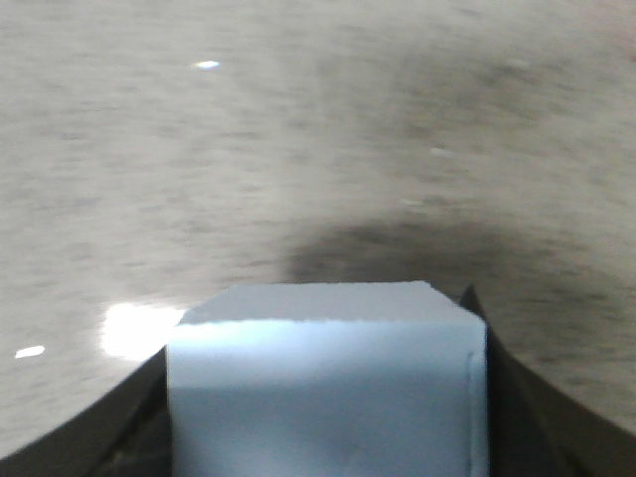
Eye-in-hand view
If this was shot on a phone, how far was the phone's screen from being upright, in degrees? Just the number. 87
